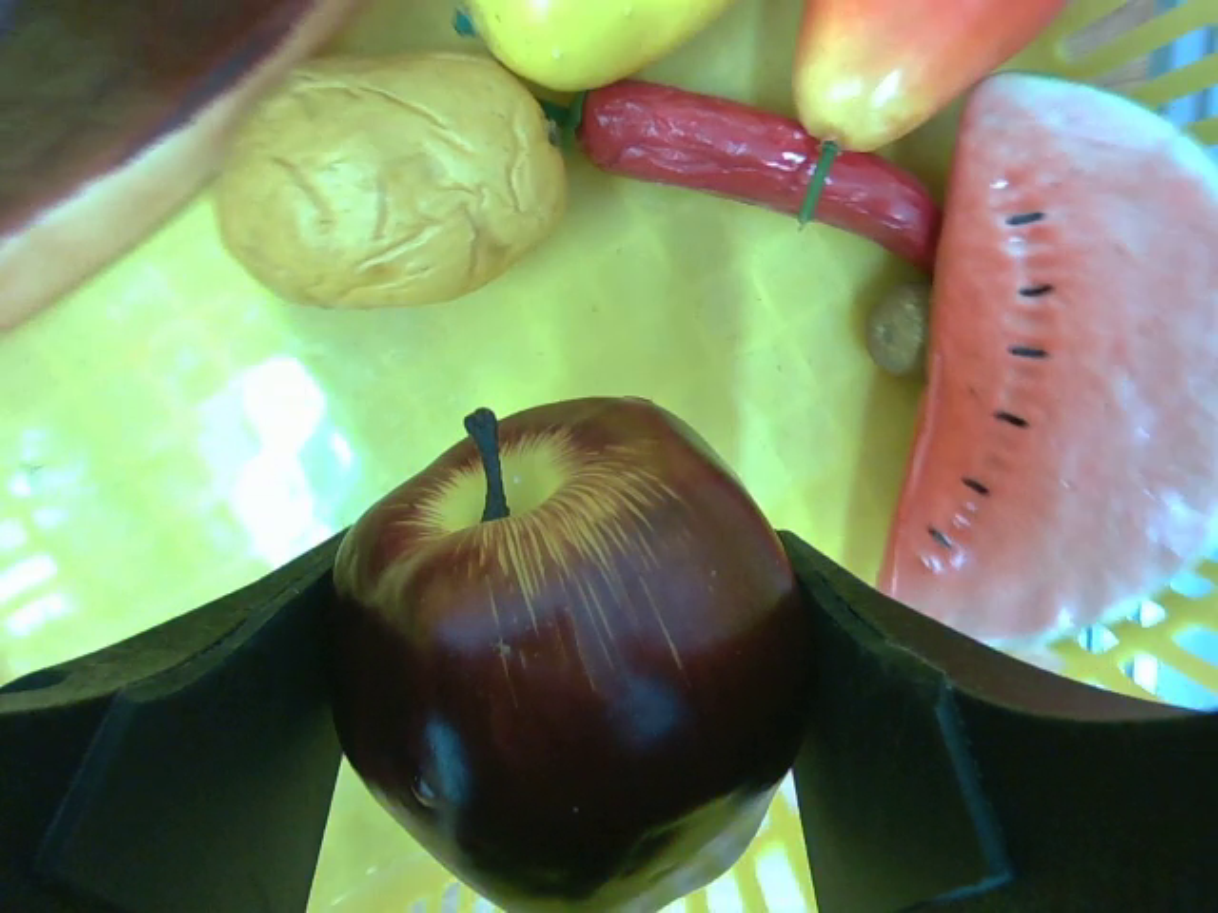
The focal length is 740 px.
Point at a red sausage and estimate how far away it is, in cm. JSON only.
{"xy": [750, 151], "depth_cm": 19.4}
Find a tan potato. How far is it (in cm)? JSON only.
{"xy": [389, 181], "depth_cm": 16.8}
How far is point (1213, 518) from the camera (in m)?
0.179
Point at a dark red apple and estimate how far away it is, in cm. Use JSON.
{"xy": [571, 647], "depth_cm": 9.0}
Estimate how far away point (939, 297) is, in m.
0.198
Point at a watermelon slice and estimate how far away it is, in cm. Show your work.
Position in the image: (1066, 364)
Endpoints: (1032, 644), (1126, 102)
Size in the image = sqrt((1126 - 1032)^2 + (644 - 102)^2) = 550 px
Physical size: about 13.8 cm
Distance = focal length * physical size / size in the image = 740 * 13.8 / 550 = 18.6 cm
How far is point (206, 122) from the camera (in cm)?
18.3
